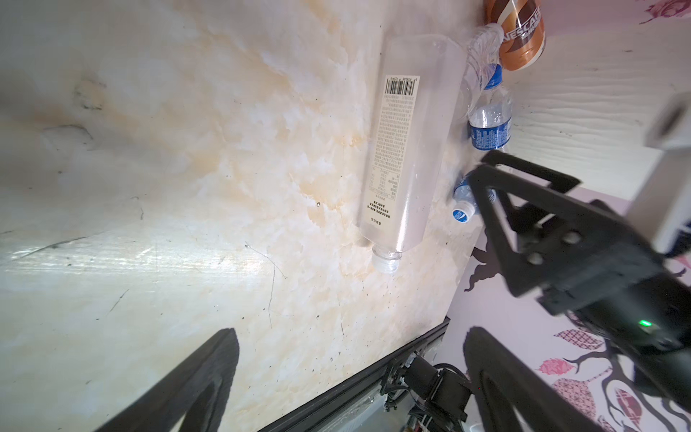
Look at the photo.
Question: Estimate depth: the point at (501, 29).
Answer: Its depth is about 29.8cm.

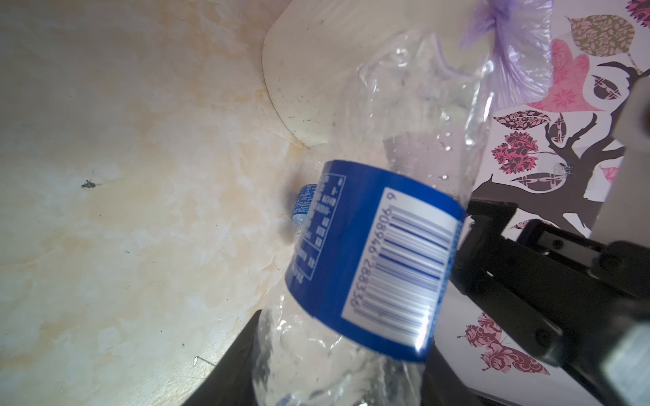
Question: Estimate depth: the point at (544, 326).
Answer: Its depth is about 11.4cm.

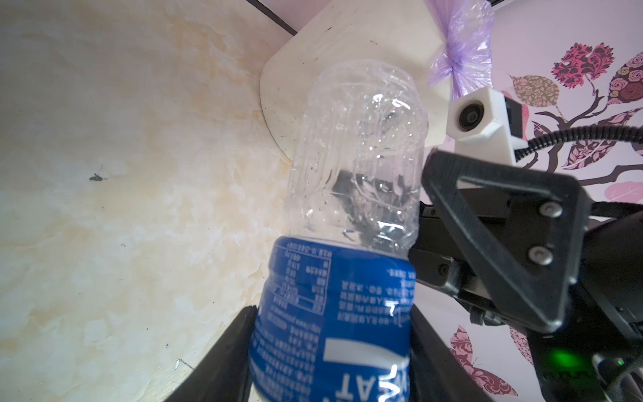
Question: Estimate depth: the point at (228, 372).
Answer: Its depth is about 6.7cm.

